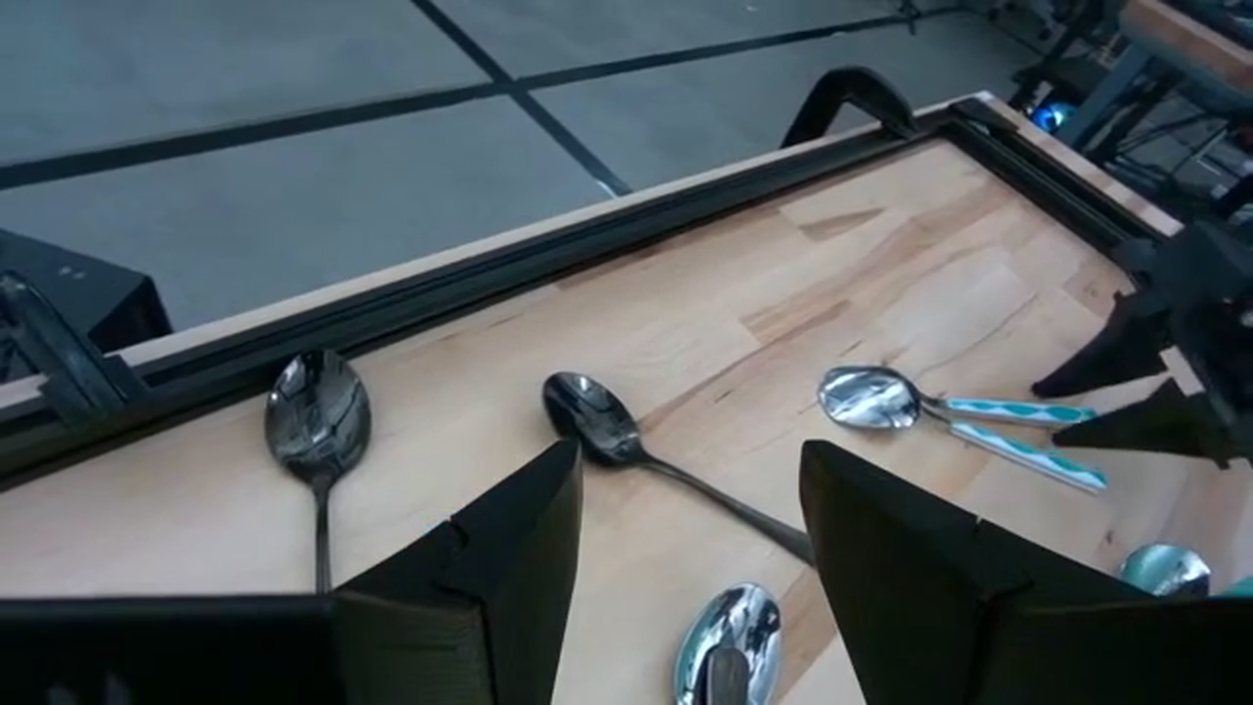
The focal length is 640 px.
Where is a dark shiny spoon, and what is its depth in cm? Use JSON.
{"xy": [590, 418], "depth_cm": 28.4}
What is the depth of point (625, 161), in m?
1.914
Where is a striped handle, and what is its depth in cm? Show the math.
Position in the image: (1067, 470)
Edge pixels: (950, 428), (1107, 485)
Size in pixels = sqrt((1107 - 950)**2 + (485 - 428)**2) = 167 px
Physical size ~ 10.4 cm
Depth = focal length * physical size / size in pixels = 640 * 10.4 / 167 = 39.9 cm
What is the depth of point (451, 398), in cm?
29.0
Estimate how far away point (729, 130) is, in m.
2.221
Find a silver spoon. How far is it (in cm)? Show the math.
Position in the image: (737, 623)
Edge pixels: (682, 644), (780, 644)
Size in pixels = 780 - 682 = 98 px
Physical size ~ 3.8 cm
Depth = focal length * physical size / size in pixels = 640 * 3.8 / 98 = 24.8 cm
